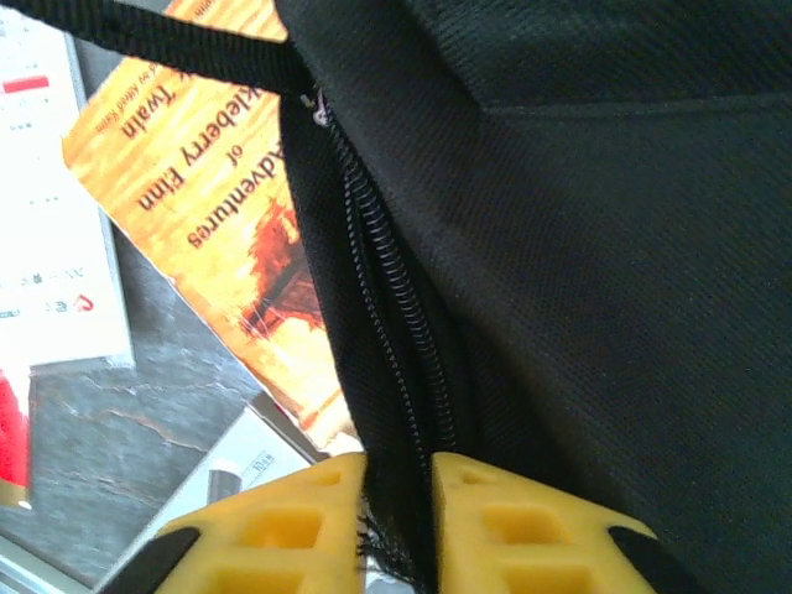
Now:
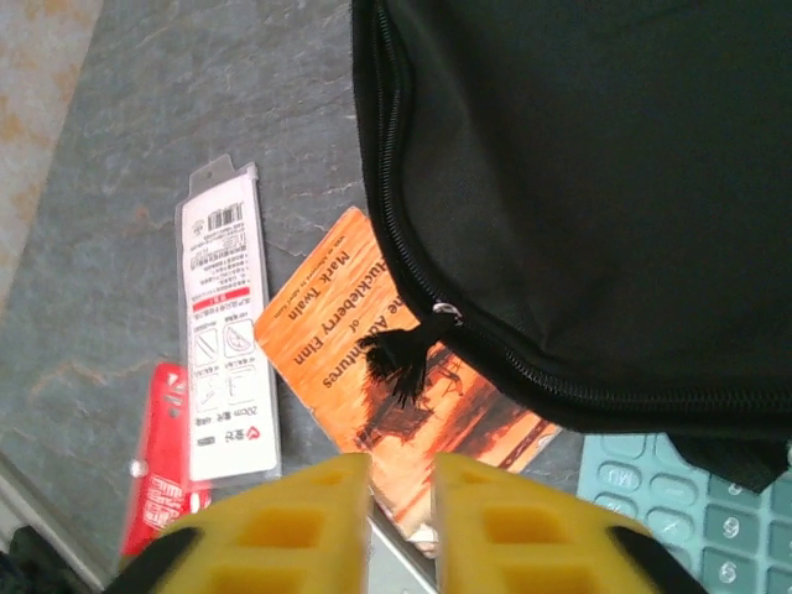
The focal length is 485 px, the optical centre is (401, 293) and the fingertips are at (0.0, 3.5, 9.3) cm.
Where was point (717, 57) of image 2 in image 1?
out of view
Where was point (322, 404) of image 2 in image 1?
[188, 271]
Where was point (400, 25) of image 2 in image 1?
out of view
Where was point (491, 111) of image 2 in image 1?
out of view
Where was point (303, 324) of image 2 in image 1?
[149, 147]
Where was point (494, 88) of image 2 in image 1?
out of view
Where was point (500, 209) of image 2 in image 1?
out of view
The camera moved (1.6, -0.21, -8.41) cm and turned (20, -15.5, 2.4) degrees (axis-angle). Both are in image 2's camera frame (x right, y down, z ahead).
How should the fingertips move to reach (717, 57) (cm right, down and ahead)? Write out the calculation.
Match in image 1: out of view, so can't triangulate
Depth by eye: about 15.3 cm
Right of the camera = (x - centre x) * depth / focal length = (717 - 401) * 15.3 / 485 = 10.0 cm
Down from the camera = (y - centre y) * depth / focal length = (57 - 293) * 15.3 / 485 = -7.4 cm
From the fingertips = (right, down, depth) - fingertips = (10.0, -7.4, 15.3) - (0.0, 3.5, 9.3) = (10.0, -10.9, 6.0) cm
Would the fingertips close on that exact spot? no
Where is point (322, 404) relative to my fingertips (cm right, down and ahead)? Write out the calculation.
Match in image 1: (188, 271)
Lens distortion: small
With the camera's turn undone = (188, 271) rotated by (-20, 15.5, -2.4) degrees = (329, 447)
Shift in y = 447 - 404 = 43 px
Pixels from centre = 447 - 293 = 154 px
Depth = (focal length * move down - pixels from centre * move ahead) / shift = (485 * (-0.21) - 154 * (-8.41)) / 43 = (-101.85 - (-1295.14)) / 43 = 1193.29 / 43 = 27.8 cm
Right of the camera = (x - centre x) * depth / focal length = (322 - 401) * 27.8 / 485 = -4.5 cm
Down from the camera = (y - centre y) * depth / focal length = (404 - 293) * 27.8 / 485 = 6.4 cm
From the fingertips = (right, down, depth) - fingertips = (-4.5, 6.4, 27.8) - (0.0, 3.5, 9.3) = (-4.5, 2.9, 18.5) cm
Would the fingertips close on that exact spot? no
